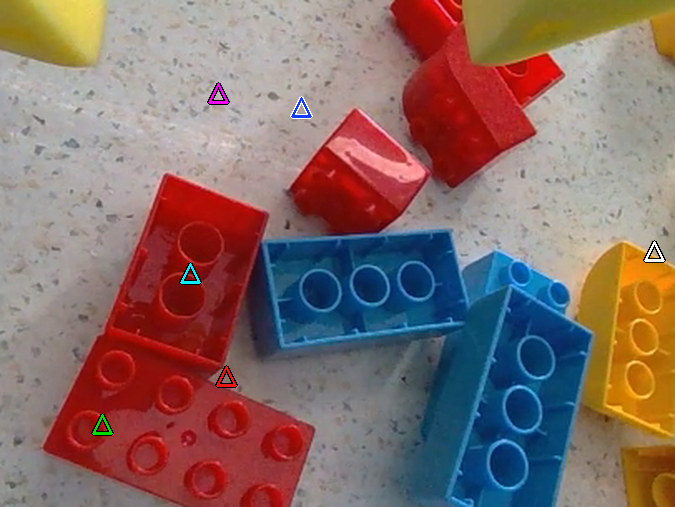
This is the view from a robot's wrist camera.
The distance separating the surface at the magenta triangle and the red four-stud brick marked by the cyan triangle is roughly 0.075 m.
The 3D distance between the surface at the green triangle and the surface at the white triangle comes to 0.231 m.
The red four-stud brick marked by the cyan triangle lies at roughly 0.175 m from the camera.
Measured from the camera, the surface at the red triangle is 0.190 m away.
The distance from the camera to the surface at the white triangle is 0.278 m.
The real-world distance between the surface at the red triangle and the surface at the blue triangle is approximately 0.100 m.
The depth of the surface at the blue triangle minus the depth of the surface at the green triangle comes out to 0.082 m.
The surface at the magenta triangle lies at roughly 0.221 m from the camera.
